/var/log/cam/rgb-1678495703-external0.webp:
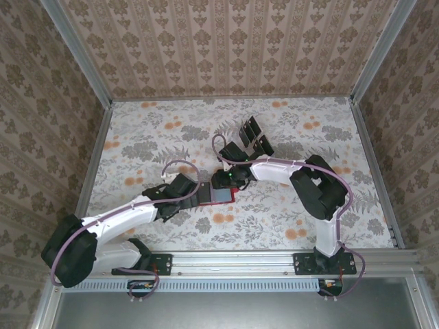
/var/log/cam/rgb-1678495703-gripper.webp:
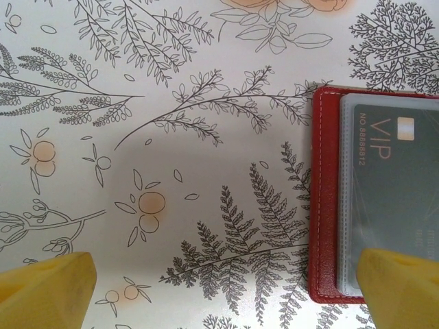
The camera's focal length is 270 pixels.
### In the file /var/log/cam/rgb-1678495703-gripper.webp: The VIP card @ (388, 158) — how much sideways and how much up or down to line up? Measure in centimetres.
7.7 cm to the right, 2.0 cm up.

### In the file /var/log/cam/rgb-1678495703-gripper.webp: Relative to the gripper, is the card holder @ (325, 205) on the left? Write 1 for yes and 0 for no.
0

